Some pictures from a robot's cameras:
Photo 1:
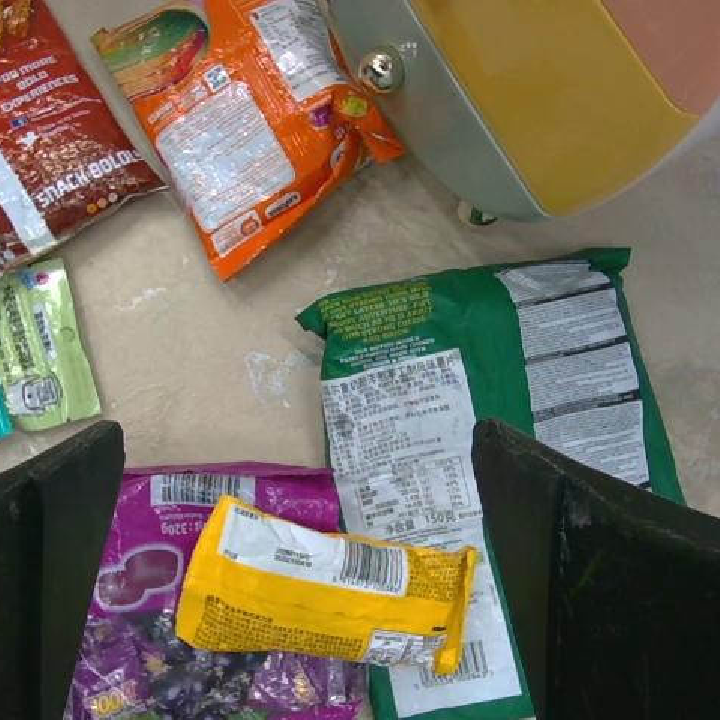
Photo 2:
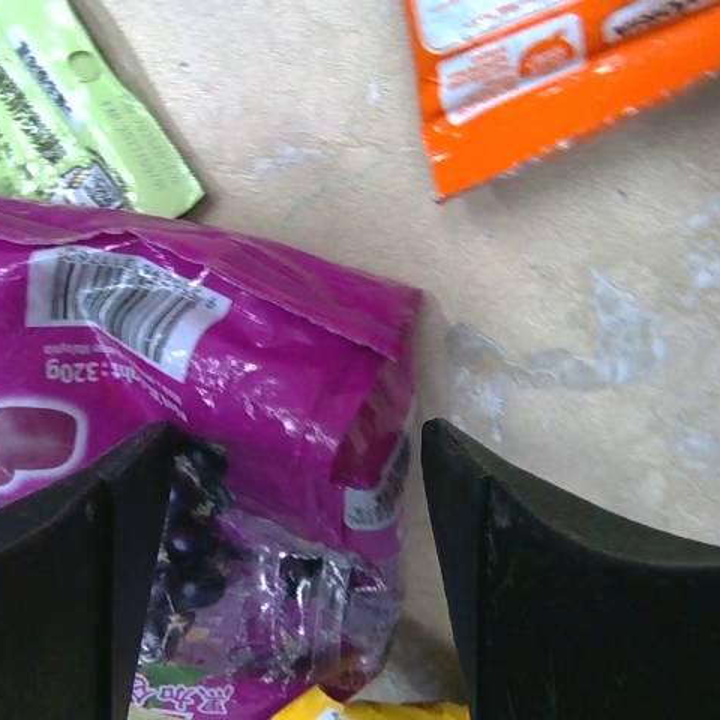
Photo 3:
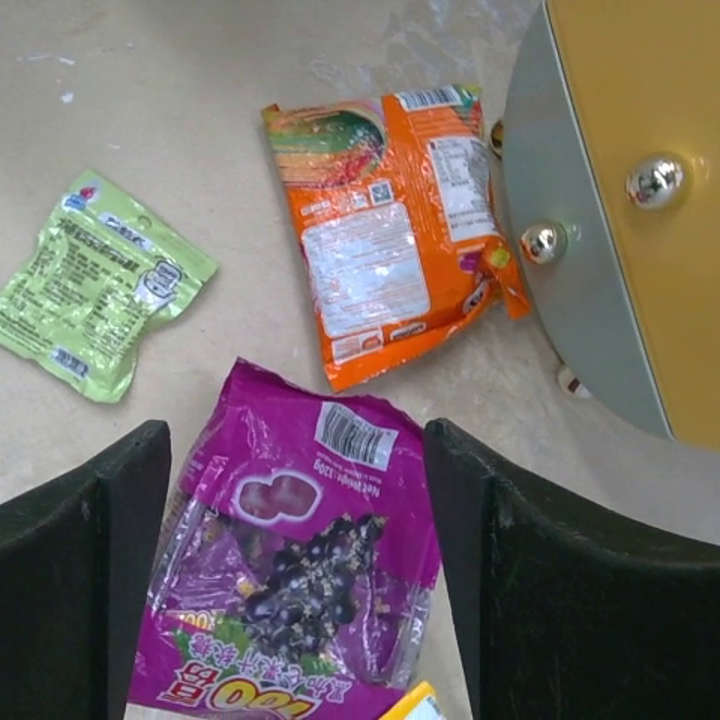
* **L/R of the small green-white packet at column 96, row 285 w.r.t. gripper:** Left.
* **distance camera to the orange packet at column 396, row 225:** 32 centimeters.
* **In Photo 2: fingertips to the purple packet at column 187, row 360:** 4 centimeters.
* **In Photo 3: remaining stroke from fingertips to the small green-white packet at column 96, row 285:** 15 centimeters.
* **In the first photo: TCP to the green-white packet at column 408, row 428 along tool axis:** 9 centimeters.
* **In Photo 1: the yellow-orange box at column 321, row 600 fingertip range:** 13 centimeters.
